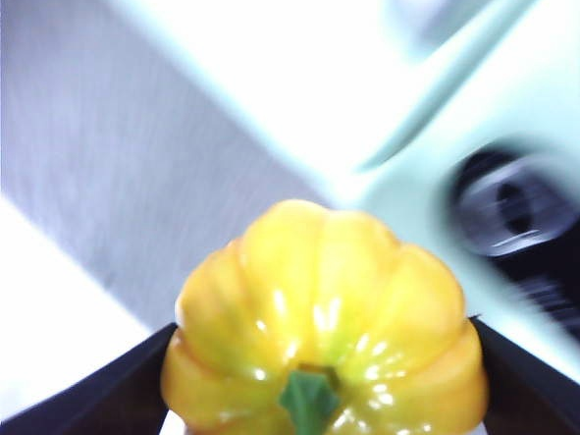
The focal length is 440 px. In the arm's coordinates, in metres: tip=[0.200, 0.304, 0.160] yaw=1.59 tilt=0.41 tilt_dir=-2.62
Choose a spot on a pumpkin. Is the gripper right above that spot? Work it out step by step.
Pumpkin: pixel (324, 340)
Spot straight below the gripper: (325, 335)
Error right in the image ≈ 0.005 m
Error up in the image ≈ 0.007 m
Image right, in the arm's axes = (cos(yaw), sin(yaw)) = (cos(1.59), sin(1.59)) = (-0.019, 1.000)
Image up, in the arm's axes = (-sin(yaw), cos(yaw)) = (-1.000, -0.019)
Move = error right · image right + error up · image up = 0.005 · (-0.019, 1.000) + 0.007 · (-1.000, -0.019) = (-0.007, 0.005) m
New position = tip + move = (0.200, 0.304) + (-0.007, 0.005) = (0.193, 0.309) m
Length of the move = √((-0.007)² + 0.005²) = 0.009 m
Lined up (within 0.02 m)? 0.009 < 0.02, so yes
